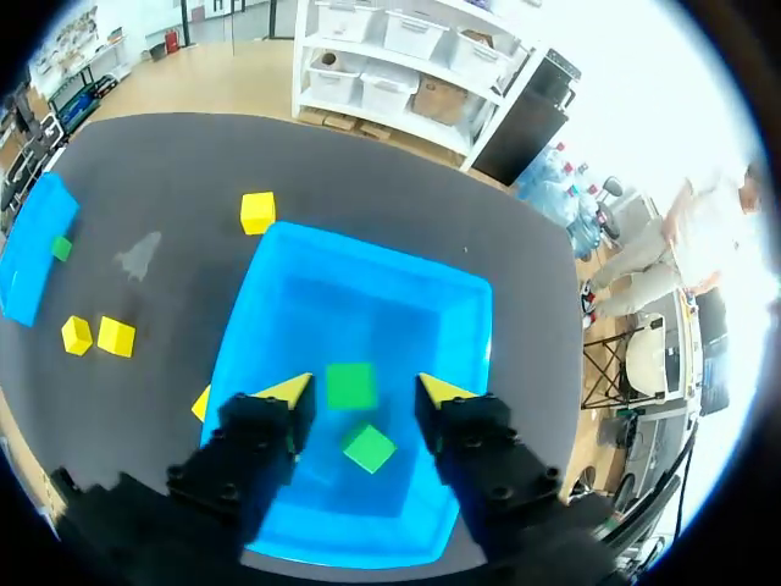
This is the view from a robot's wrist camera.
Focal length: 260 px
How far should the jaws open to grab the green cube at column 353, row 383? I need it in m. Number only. 0.034
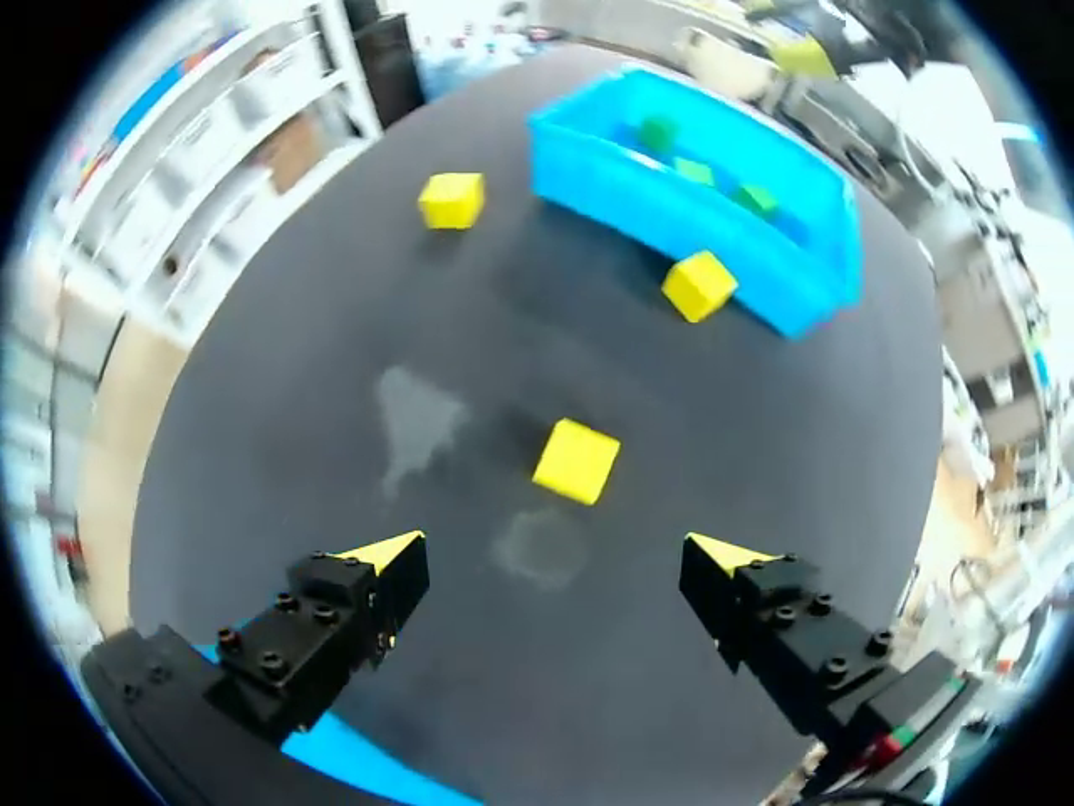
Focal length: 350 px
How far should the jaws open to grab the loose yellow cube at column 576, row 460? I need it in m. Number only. 0.033
